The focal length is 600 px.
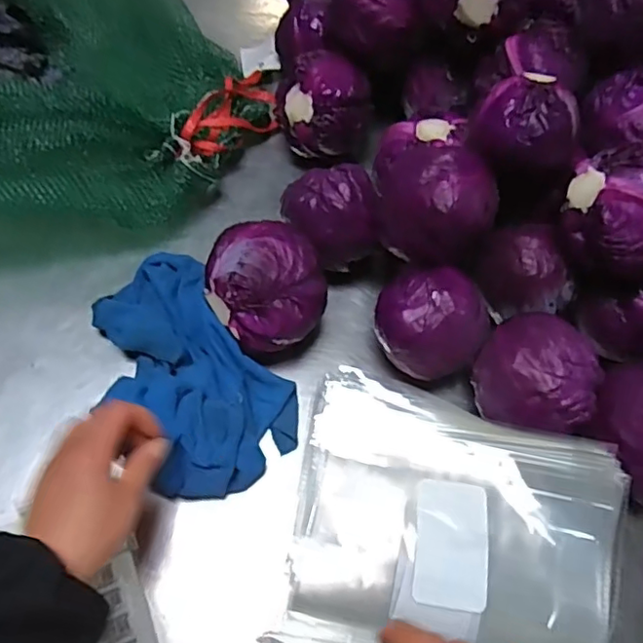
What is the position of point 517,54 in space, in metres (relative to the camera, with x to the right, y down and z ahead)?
(0.193, -0.263, 0.585)

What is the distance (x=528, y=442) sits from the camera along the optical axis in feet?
1.770

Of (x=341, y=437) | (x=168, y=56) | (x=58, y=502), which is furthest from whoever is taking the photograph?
(x=168, y=56)

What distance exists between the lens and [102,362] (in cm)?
60.3

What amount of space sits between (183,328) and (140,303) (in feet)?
0.201

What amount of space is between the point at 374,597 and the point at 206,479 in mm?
171

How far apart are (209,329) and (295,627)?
262 mm

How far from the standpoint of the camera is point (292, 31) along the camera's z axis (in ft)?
2.294

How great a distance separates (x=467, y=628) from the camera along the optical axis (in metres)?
0.481

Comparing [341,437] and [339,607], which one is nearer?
[339,607]

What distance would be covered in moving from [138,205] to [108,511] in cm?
33.2

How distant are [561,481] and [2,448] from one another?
1.680 ft

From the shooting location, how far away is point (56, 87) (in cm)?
75.8

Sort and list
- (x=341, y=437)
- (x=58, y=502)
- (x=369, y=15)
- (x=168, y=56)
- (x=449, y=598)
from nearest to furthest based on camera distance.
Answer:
(x=58, y=502), (x=449, y=598), (x=341, y=437), (x=369, y=15), (x=168, y=56)

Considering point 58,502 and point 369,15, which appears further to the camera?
point 369,15

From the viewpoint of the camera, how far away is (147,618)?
1.599 ft

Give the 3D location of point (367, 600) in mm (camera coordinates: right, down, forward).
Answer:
(38, 229, 489)

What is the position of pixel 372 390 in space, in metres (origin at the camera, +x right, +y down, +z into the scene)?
(0.051, 0.068, 0.592)

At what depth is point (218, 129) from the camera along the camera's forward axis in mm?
678

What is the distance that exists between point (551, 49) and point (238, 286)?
0.381m

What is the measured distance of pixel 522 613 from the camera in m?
0.509

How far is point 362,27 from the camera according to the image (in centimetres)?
61.7

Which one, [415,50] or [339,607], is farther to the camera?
[415,50]
